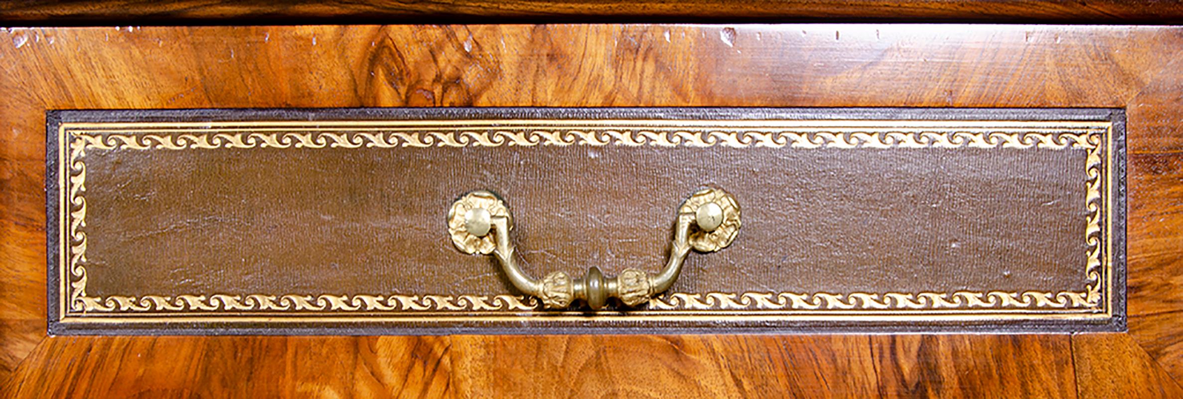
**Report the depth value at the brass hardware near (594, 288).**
Approximately 29.8cm.

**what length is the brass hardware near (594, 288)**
Estimated 11.0cm.

